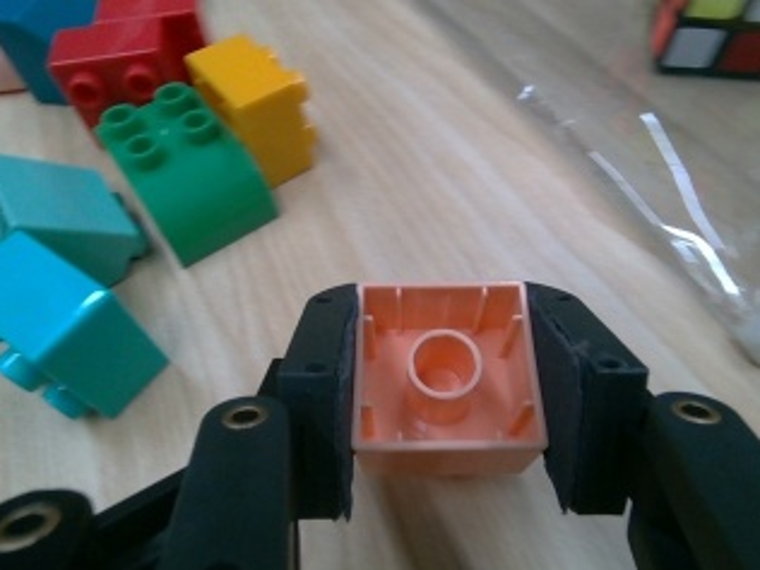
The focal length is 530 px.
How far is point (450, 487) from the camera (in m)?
0.113
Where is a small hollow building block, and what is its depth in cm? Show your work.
Pixel: (82, 354)
Opposite edges: (9, 379), (93, 280)
Apparent span = √((93 - 9)² + (379 - 280)²) = 130 px
Physical span ≈ 2.4 cm
Depth = focal length · physical span / apparent span = 530 · 2.4 / 130 = 9.8 cm
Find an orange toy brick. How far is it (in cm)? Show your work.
Pixel: (253, 90)
Opposite edges: (229, 127), (297, 74)
Apparent span = √((297 - 229)² + (127 - 74)²) = 86 px
Physical span ≈ 2.4 cm
Depth = focal length · physical span / apparent span = 530 · 2.4 / 86 = 14.8 cm
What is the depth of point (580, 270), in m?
0.144
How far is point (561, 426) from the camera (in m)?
0.076
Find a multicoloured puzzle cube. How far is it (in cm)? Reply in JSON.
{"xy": [746, 39], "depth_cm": 17.4}
